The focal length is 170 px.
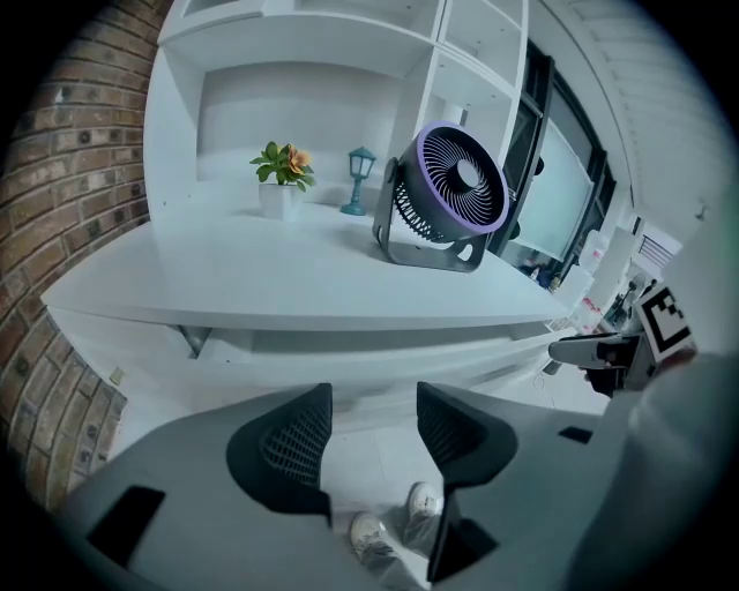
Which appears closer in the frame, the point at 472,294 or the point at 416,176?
the point at 416,176

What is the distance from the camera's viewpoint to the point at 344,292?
0.147 meters

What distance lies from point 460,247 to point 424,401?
0.283m

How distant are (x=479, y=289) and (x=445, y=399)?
19.3 cm

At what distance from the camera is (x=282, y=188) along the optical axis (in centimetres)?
26.3

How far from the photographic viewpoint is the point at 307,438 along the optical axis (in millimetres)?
64

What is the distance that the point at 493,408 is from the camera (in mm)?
55

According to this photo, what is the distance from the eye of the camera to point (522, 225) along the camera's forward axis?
1276 millimetres

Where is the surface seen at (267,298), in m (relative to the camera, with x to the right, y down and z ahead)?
(-0.080, 0.000, 0.121)

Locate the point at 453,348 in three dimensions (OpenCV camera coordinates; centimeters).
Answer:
(14.6, 9.0, 29.3)

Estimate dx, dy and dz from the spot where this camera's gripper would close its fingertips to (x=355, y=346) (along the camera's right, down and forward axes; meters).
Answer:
(-0.034, 0.021, 0.149)

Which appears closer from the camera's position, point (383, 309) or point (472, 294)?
point (383, 309)

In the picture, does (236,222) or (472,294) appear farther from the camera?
(236,222)

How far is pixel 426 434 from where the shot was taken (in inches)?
3.03

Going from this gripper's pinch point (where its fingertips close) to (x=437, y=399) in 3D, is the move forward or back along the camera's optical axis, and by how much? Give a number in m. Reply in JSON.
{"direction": "back", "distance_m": 0.037}

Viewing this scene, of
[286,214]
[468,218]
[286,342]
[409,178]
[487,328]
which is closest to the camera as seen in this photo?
[409,178]

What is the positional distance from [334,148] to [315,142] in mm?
70

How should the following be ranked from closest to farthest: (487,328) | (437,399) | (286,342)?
(437,399) < (286,342) < (487,328)

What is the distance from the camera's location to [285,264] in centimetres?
16.7

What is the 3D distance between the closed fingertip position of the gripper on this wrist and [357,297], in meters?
0.068

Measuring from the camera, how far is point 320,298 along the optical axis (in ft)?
0.439

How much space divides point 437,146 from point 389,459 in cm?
34.8

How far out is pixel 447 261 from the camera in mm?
263

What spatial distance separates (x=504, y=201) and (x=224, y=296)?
0.327 m

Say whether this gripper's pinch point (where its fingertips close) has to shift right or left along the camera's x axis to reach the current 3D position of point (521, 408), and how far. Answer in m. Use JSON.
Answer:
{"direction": "right", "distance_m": 0.051}

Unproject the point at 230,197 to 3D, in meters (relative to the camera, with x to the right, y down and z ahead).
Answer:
(-0.511, -0.362, 0.474)

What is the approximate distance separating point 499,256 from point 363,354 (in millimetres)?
1669
